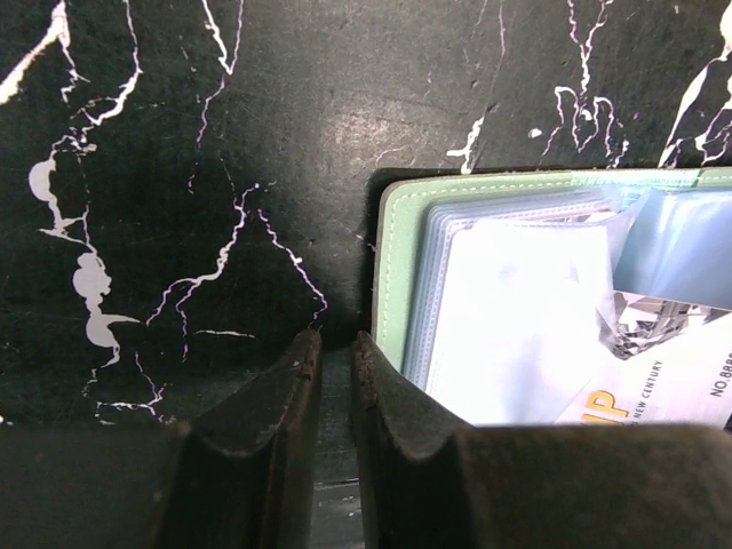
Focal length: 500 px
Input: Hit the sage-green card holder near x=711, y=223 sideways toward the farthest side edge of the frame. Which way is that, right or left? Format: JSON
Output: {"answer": "left"}
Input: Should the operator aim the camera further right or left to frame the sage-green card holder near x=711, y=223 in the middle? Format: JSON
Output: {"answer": "right"}
